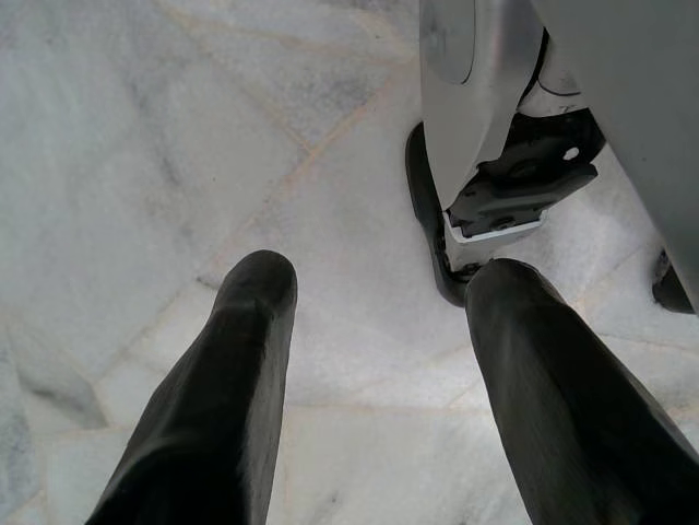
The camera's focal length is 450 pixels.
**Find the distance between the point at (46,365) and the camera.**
approx. 0.551 m

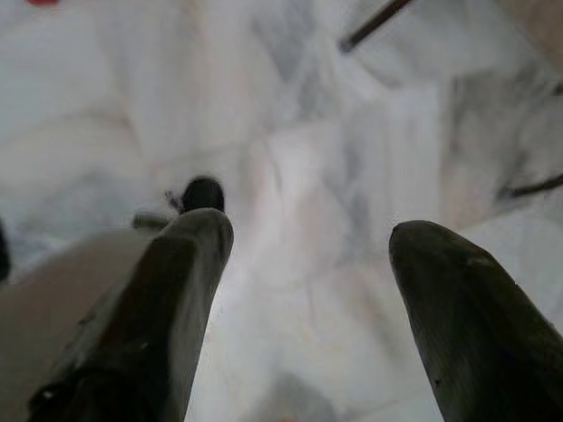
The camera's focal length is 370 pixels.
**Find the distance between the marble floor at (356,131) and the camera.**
approx. 0.699 m

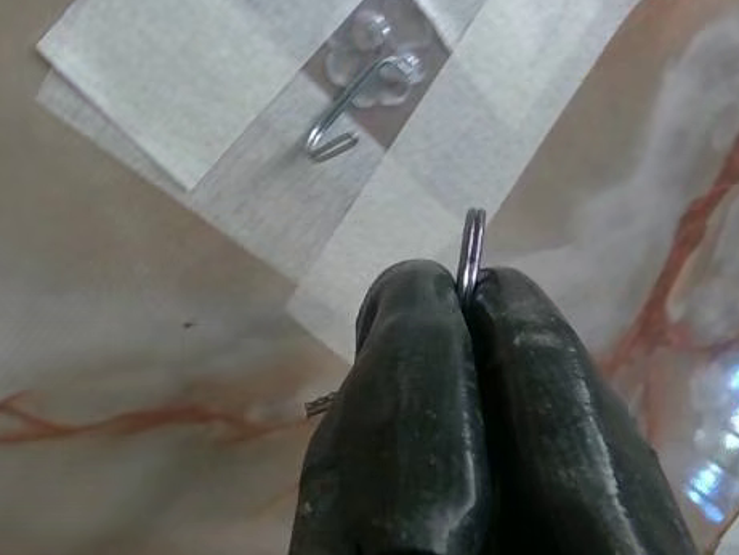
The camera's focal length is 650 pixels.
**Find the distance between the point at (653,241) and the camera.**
approx. 0.181 m

